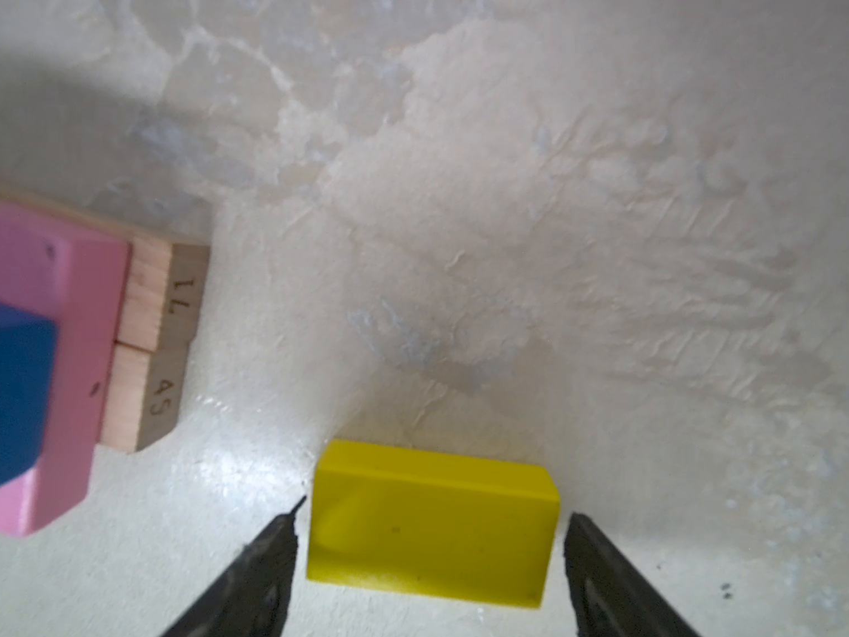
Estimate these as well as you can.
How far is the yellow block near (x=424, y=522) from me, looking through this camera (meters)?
approx. 0.089 meters
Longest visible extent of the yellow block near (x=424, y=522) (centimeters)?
approx. 5.7 centimeters
